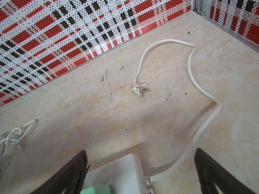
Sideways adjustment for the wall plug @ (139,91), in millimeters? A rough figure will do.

1 millimetre to the right

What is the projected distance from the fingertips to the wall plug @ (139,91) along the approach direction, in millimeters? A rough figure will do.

167 millimetres

